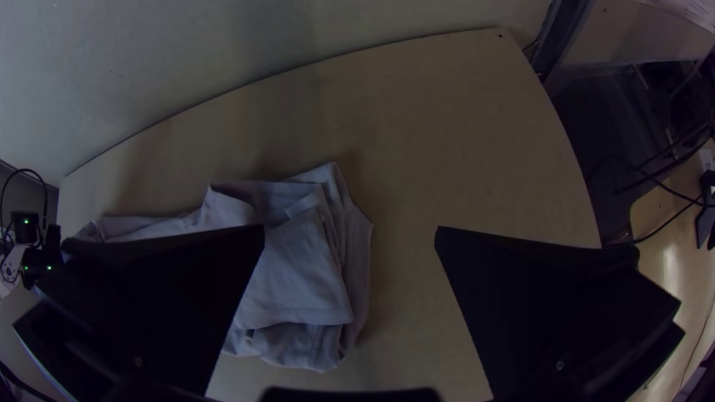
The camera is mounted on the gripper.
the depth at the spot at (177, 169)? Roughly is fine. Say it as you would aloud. thirty-seven centimetres
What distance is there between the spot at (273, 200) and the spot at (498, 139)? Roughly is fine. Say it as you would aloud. twenty-eight centimetres
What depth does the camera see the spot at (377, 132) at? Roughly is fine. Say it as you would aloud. thirty-two centimetres
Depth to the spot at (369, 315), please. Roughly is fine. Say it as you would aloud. twenty-eight centimetres
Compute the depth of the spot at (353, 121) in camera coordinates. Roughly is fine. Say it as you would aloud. thirty-three centimetres
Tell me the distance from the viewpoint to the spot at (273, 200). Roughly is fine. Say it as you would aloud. thirty-two centimetres
